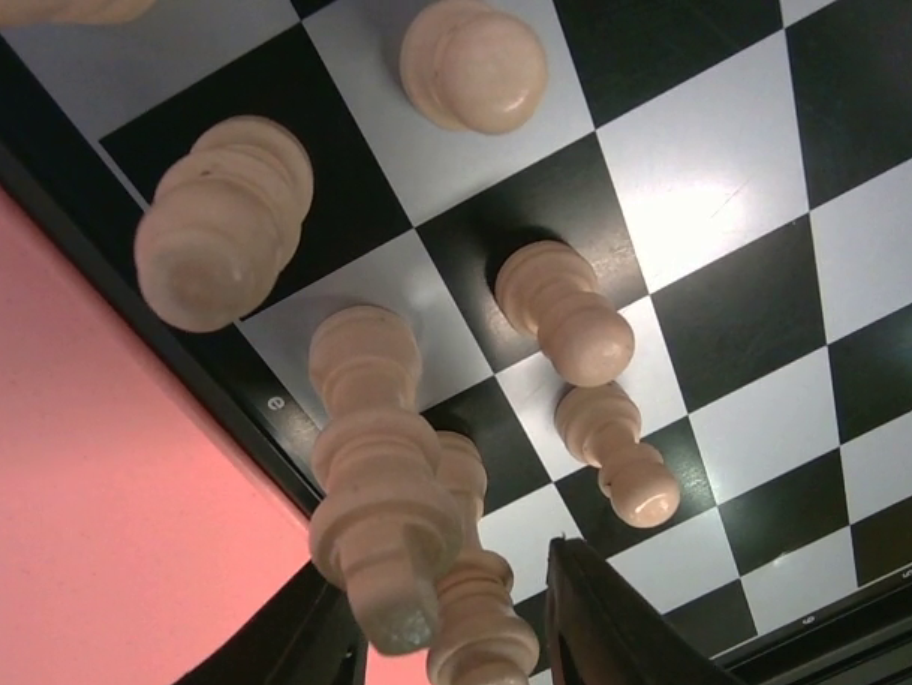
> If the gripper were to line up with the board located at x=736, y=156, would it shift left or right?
From what I can see, right.
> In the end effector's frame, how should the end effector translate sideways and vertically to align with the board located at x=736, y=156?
Shift 45 mm right and 62 mm up.
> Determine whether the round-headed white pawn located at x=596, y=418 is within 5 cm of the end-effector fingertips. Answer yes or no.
yes
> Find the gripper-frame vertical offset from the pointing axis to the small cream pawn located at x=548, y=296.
It's 44 mm up in the gripper's frame.
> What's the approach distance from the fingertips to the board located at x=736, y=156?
30 mm ahead.
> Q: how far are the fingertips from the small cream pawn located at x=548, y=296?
Around 47 mm, I'd say.
